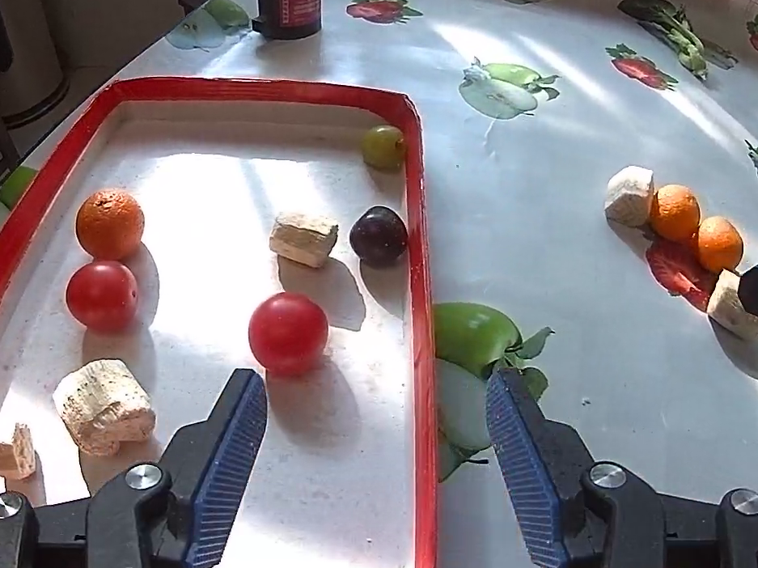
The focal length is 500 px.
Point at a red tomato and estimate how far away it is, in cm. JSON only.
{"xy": [287, 332], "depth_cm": 18.5}
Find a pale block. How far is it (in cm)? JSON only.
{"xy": [303, 238], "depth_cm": 22.3}
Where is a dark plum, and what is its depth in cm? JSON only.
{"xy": [378, 235], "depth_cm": 23.2}
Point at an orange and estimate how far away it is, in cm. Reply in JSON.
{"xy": [109, 223], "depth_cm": 21.1}
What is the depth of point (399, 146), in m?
0.280
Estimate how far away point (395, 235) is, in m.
0.233
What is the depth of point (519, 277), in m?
0.248
